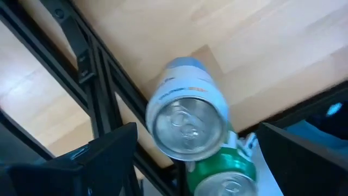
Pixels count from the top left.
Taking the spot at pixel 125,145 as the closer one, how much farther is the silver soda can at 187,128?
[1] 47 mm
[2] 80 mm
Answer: 1
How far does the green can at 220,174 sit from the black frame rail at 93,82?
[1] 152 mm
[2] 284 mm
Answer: 1
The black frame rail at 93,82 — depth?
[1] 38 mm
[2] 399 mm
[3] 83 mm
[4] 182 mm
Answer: 4
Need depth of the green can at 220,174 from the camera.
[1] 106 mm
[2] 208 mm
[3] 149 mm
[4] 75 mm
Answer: 3
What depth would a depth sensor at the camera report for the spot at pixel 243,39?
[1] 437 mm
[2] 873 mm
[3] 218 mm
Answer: 3
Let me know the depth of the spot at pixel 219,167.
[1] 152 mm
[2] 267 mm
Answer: 1
